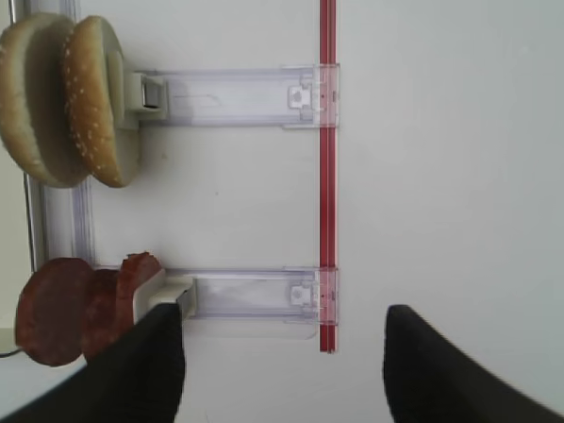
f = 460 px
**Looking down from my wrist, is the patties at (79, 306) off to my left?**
yes

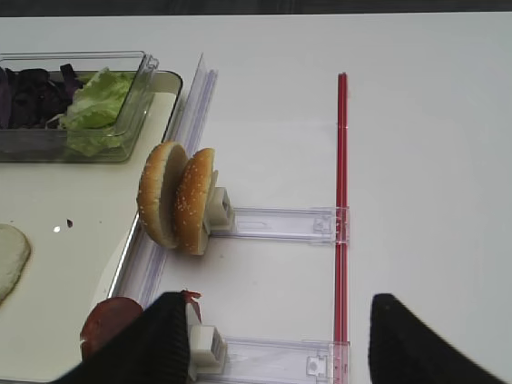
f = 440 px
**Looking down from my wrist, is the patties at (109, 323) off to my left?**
yes

